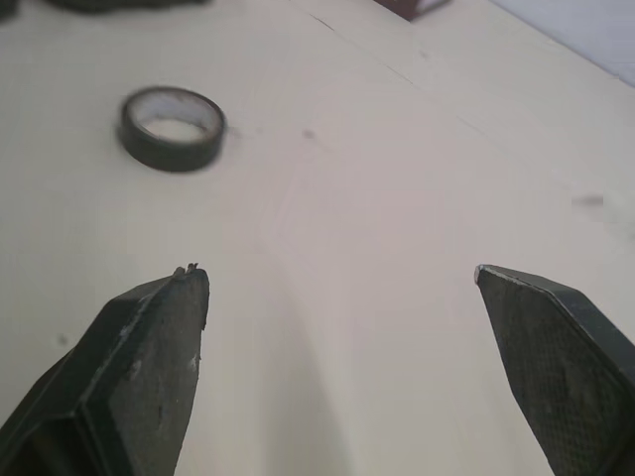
- the tape roll at <174, 126> vs the spot at <519, 373> nearer: The spot at <519, 373>
- the spot at <307, 347> distance to camera: 149 mm
- the spot at <345, 373> / the tape roll at <174, 126> distance: 151 mm
- closest between the spot at <342, 452> and the spot at <137, 96>: The spot at <342, 452>
- the spot at <345, 373> z distance from camera: 147 mm
- the spot at <487, 300> observed depth: 96 mm
- the spot at <342, 452> distance from the spot at <307, 347>: 38 mm
